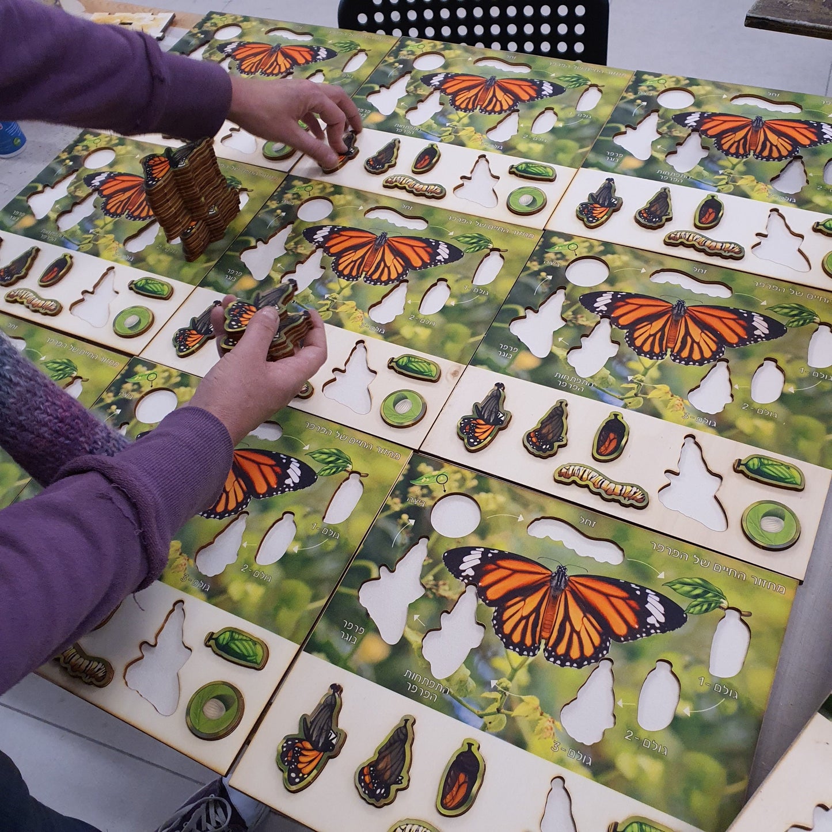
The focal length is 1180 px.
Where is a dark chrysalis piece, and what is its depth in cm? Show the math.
Pixel: (547, 433)
Endpoints: (533, 456), (566, 402)
Size in pixels = √((566 − 533)² + (456 − 402)²) = 63 px
True size ≈ 4.6 cm
Distance = focal length × true size ÷ size in pixels = 1180 × 4.6 ÷ 63 = 86.2 cm
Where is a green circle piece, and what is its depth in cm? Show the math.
Pixel: (215, 710)
Endpoints: (194, 734), (235, 687)
Size in pixels = √((235 − 194)² + (734 − 687)²) = 62 px
True size ≈ 4.1 cm
Distance = focal length × true size ÷ size in pixels = 1180 × 4.1 ÷ 62 = 78.0 cm
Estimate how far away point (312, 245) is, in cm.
100.4
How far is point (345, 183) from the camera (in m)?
1.05
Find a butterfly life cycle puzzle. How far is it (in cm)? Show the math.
Pixel: (233, 570)
Endpoints: (156, 734), (306, 418)
Size in pixels = √((306 − 156)² + (734 − 418)²) = 350 px
True size ≈ 24.7 cm
Distance = focal length × true size ÷ size in pixels = 1180 × 24.7 ÷ 350 = 83.3 cm
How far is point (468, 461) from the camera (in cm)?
85.9
